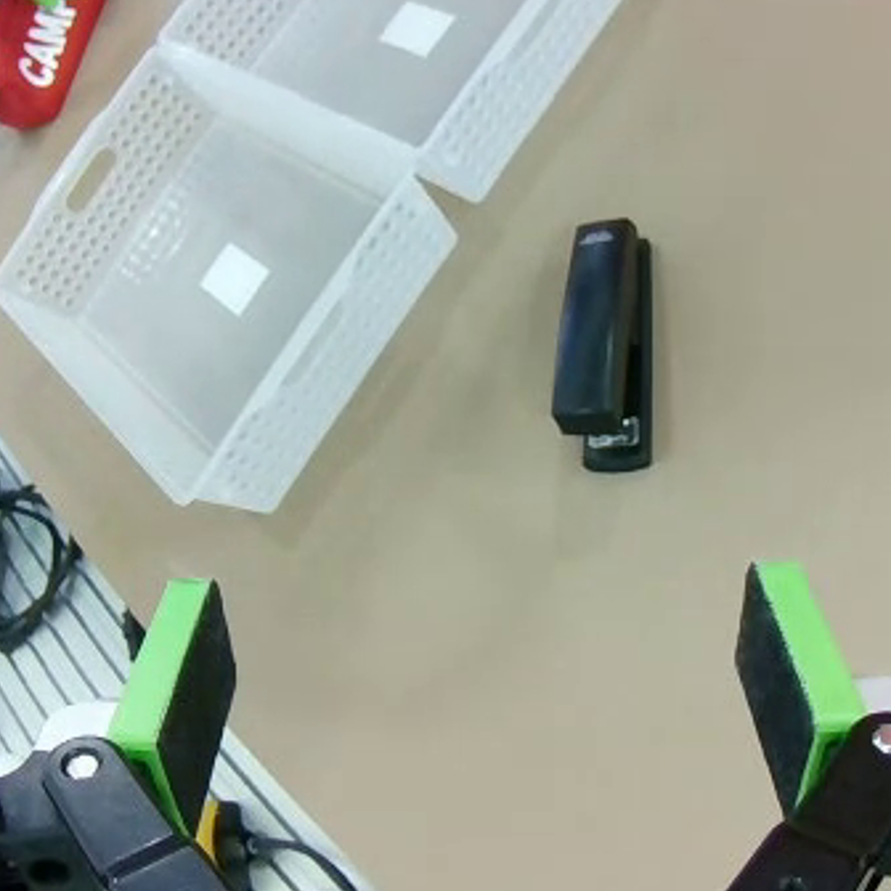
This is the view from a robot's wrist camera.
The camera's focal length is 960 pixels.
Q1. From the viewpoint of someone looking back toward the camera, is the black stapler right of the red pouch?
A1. no

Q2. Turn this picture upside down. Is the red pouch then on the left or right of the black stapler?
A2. right

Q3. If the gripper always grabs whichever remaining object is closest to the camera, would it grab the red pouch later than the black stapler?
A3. yes

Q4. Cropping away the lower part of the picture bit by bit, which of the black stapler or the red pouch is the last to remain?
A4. the red pouch

